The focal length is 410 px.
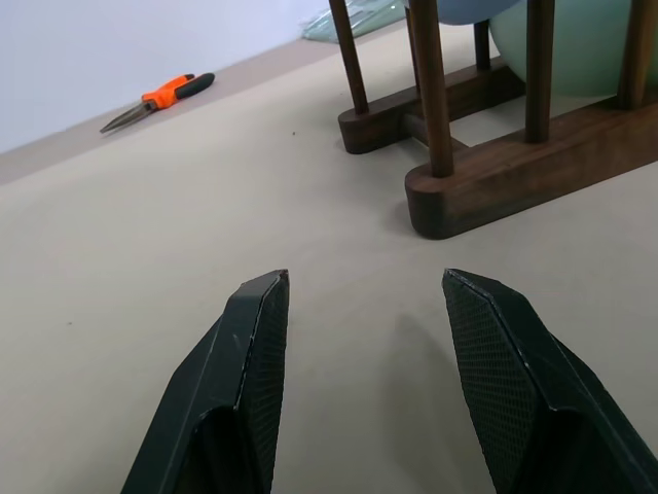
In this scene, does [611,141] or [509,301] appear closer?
[509,301]

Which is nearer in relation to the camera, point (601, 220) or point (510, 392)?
point (510, 392)

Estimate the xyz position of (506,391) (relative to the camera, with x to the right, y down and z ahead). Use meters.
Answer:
(0.031, 0.025, 0.070)

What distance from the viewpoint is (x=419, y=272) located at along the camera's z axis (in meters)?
0.132

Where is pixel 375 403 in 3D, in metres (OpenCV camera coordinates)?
(0.012, 0.037, 0.095)

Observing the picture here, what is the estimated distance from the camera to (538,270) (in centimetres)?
11.9

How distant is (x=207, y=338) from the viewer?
7.1 centimetres

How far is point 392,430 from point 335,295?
5.1 cm

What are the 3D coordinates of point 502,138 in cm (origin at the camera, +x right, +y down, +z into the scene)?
(6.6, -4.1, 15.0)

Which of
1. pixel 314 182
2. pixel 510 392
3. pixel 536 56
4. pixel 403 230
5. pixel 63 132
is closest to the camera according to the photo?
pixel 510 392

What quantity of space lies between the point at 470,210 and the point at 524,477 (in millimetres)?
90

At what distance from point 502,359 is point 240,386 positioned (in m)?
0.046

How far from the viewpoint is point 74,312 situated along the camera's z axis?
161 mm

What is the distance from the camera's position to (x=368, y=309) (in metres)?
0.124

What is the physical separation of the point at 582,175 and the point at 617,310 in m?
0.061

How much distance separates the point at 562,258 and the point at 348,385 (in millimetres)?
75

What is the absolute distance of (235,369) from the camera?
64mm

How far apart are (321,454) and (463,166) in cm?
10.4

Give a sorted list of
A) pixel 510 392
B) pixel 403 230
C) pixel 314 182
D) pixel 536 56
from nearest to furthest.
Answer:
1. pixel 510 392
2. pixel 536 56
3. pixel 403 230
4. pixel 314 182

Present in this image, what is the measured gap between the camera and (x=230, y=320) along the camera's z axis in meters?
0.074

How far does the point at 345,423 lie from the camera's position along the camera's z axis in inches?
3.65

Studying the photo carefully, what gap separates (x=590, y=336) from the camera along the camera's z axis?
0.308 feet
